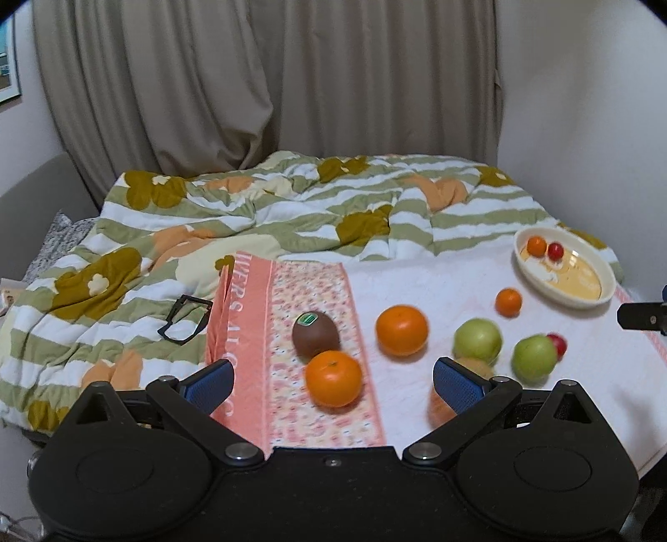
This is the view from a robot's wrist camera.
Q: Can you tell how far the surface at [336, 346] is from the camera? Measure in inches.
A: 13.3 inches
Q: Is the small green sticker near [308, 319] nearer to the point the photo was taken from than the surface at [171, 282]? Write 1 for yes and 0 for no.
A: 1
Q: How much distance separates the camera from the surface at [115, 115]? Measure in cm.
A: 99.6 centimeters
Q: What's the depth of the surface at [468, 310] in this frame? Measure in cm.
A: 38.5 centimeters
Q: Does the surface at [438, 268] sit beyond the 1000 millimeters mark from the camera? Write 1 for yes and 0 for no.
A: 0
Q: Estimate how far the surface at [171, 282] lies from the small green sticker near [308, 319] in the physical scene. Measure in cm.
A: 54.2 centimeters
